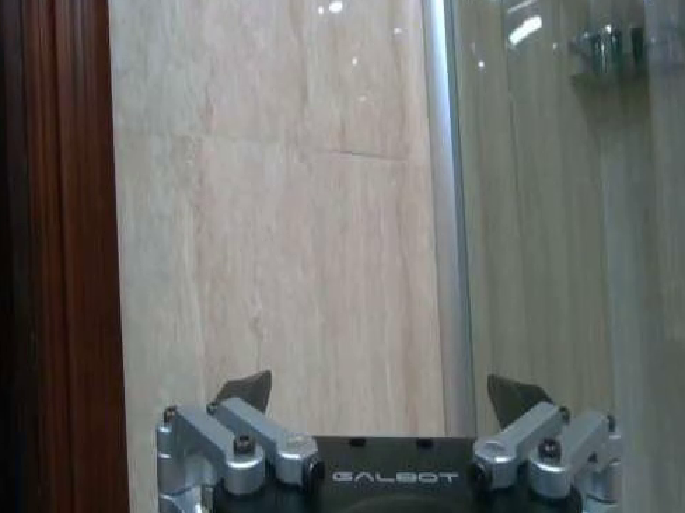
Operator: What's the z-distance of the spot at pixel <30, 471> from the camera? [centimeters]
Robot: Maybe 39.7 centimeters.
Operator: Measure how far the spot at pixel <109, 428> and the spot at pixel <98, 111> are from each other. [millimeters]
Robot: The distance is about 211 millimeters.
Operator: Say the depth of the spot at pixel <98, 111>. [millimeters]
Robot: I'd say 410 millimeters.
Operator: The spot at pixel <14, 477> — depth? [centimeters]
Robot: The camera is 41.8 centimeters from the spot at pixel <14, 477>.
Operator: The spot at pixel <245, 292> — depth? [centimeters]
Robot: It's 51.6 centimeters away.
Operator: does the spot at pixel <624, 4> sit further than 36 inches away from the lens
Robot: No.
